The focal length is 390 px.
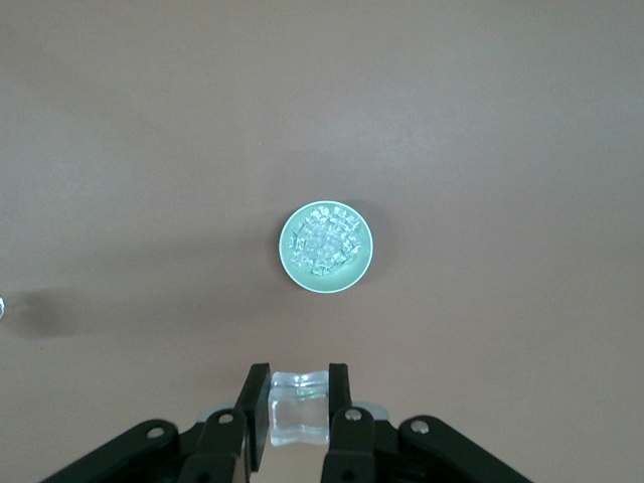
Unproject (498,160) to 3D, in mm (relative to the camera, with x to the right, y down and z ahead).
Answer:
(267, -126, 593)

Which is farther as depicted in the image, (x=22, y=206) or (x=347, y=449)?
(x=22, y=206)

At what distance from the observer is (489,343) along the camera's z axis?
2.102ft

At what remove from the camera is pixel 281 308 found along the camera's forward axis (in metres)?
0.631

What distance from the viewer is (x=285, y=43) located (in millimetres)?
567

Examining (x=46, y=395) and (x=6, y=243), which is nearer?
(x=6, y=243)

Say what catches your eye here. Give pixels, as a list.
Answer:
- clear ice cube (299,408)

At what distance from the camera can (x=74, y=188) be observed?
0.600 meters

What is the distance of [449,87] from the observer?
0.576m

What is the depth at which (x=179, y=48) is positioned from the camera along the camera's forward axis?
56.8 cm

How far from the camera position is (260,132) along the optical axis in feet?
1.926

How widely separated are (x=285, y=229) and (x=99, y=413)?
46.5 centimetres

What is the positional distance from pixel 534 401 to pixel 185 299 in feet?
2.005

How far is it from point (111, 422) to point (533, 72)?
34.80 inches

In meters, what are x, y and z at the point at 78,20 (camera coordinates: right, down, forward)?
(-0.357, -0.324, 0.562)

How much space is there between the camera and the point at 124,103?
58.0 cm

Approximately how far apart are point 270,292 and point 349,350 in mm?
163

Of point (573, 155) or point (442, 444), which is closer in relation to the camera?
point (442, 444)
